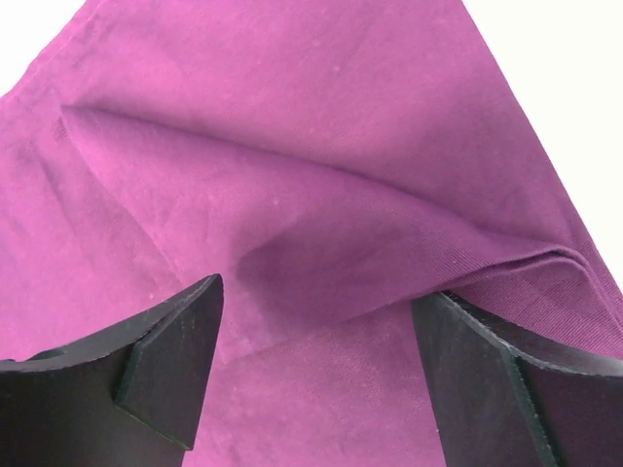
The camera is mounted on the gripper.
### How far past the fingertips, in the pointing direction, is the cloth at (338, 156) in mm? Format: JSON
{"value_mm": 36}

